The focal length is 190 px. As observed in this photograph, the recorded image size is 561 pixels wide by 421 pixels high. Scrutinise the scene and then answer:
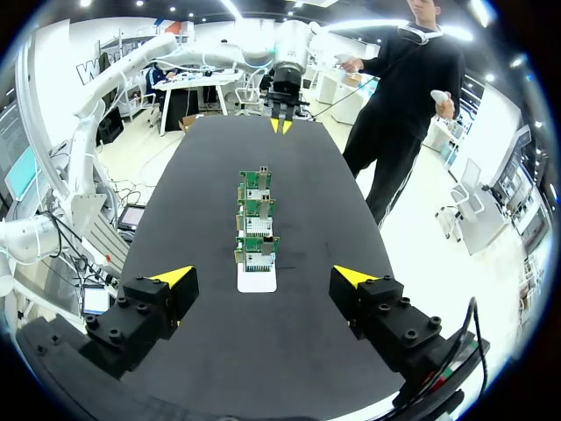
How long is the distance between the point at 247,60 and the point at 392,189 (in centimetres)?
94.9

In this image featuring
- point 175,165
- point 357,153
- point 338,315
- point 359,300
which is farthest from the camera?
point 357,153

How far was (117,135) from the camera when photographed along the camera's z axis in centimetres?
220.0

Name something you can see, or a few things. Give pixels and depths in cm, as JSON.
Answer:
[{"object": "boards", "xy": [254, 224], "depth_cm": 35.6}]

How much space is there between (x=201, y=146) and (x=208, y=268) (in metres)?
0.504

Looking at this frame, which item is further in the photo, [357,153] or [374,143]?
[357,153]

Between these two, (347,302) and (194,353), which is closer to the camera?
(347,302)

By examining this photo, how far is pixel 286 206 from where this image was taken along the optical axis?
1.657ft

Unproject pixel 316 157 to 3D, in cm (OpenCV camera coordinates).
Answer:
(17.6, -18.1, 67.9)

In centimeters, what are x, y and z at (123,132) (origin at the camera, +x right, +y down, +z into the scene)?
(-256.8, -127.3, 229.4)

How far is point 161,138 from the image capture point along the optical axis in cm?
212.4

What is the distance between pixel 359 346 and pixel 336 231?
298mm

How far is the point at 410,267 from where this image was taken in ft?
3.961

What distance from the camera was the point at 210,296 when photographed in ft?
1.080

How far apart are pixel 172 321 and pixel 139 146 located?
2713 millimetres

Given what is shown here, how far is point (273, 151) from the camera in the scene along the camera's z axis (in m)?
0.681

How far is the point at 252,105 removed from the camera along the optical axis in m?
2.563

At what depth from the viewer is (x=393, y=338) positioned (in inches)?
1.73
